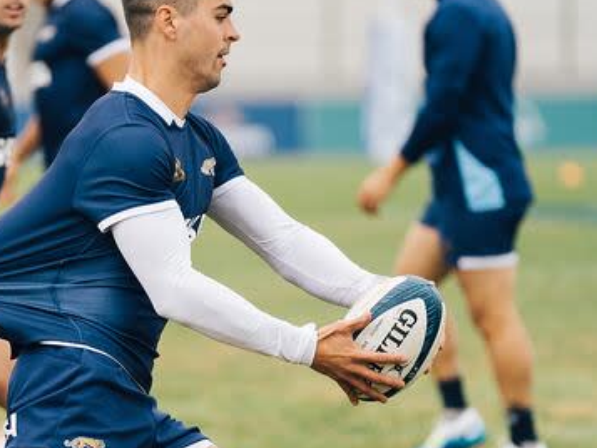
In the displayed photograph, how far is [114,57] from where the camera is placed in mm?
17781

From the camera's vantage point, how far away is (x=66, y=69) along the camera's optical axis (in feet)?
59.6

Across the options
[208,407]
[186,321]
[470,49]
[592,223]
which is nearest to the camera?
[186,321]

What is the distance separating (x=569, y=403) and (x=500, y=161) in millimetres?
4366

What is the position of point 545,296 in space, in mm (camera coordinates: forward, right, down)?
(30295, 2235, 658)

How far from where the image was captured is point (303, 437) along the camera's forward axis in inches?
759

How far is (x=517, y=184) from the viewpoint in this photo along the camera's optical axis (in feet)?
56.0

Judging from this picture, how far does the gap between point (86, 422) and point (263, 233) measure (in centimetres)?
128

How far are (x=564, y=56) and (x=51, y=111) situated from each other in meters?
59.4

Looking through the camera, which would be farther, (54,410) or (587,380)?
(587,380)

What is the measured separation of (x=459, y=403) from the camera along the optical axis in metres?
18.1

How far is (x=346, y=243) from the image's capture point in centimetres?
3718

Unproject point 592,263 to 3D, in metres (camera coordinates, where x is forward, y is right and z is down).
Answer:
(34.90, 3.06, 0.41)

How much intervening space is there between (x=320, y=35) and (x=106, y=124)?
70071mm

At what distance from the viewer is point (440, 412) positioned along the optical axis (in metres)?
20.7

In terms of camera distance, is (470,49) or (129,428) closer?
(129,428)

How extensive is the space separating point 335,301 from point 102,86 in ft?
25.8

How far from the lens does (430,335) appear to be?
9690 mm

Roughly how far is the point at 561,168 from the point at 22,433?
5019 cm

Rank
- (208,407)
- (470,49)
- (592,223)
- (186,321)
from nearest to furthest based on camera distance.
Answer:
(186,321)
(470,49)
(208,407)
(592,223)

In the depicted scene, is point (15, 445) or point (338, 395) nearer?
point (15, 445)

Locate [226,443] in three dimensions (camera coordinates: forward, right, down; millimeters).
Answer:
(18663, -401, 1230)

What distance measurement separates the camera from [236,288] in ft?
102
